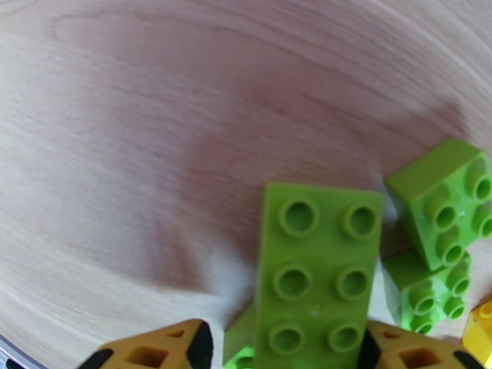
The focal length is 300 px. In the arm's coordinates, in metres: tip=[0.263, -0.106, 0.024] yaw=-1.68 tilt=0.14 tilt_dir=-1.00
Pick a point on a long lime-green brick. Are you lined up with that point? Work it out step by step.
Long lime-green brick: pixel (317, 286)
Going straight down, the gripper lands at: (287, 334)
Gap right in the image ≈ 0.006 m
Gap up in the image ≈ 0.029 m
Image right, in the arm's axes = (cos(yaw), sin(yaw)) = (cos(-1.68), sin(-1.68)) = (-0.109, -0.994)
Image up, in the arm's axes = (-sin(yaw), cos(yaw)) = (0.994, -0.109)
Move = gap right * image right + gap up * image up = 0.006 * (-0.109, -0.994) + 0.029 * (0.994, -0.109) = (0.028, -0.009) m
Target = tip + move = (0.263, -0.106) + (0.028, -0.009) = (0.291, -0.115) m
Distance to move = sqrt(0.028^2 + (-0.009)^2) = 0.029 m
Lined up (within 0.02 m)? 0.029 >= 0.02, so no
